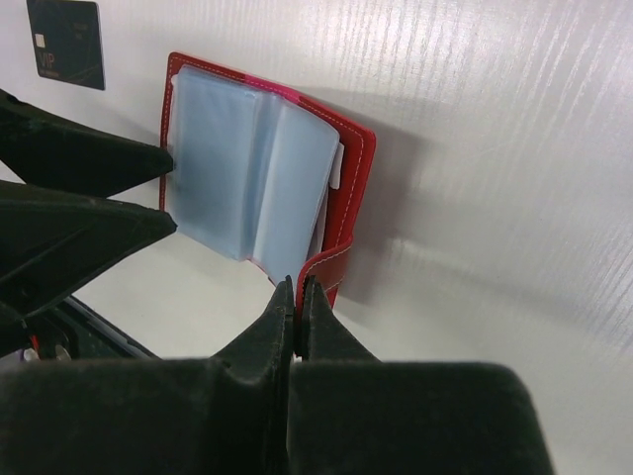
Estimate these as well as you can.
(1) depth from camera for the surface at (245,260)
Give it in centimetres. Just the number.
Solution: 24.4
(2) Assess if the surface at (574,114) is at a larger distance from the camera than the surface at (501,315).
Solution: No
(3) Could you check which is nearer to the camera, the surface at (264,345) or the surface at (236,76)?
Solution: surface at (264,345)
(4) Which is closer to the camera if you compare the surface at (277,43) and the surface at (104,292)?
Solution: surface at (277,43)
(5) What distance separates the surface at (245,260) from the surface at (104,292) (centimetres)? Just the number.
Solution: 18.3
